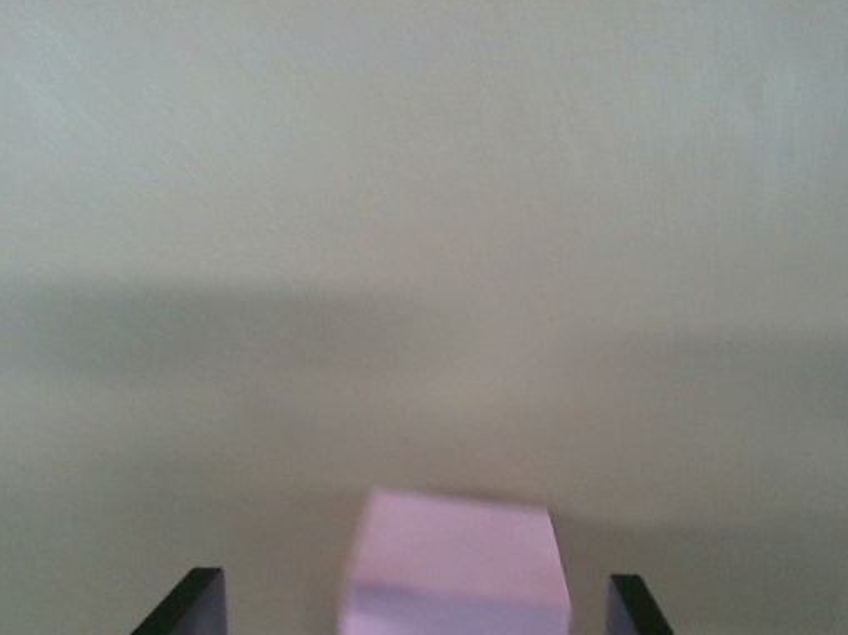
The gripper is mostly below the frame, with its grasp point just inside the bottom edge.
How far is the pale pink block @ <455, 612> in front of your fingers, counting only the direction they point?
The pale pink block @ <455, 612>: 0.6 cm.
